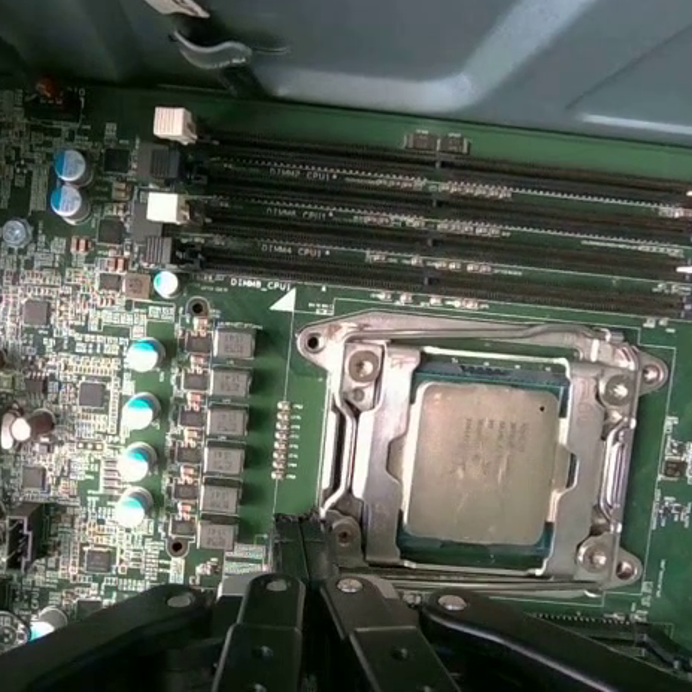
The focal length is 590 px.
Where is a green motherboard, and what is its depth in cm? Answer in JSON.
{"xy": [81, 336], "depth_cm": 16.2}
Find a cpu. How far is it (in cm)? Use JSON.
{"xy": [482, 460], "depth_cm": 15.8}
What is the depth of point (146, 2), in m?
0.12
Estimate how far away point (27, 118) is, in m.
0.16
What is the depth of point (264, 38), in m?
0.14
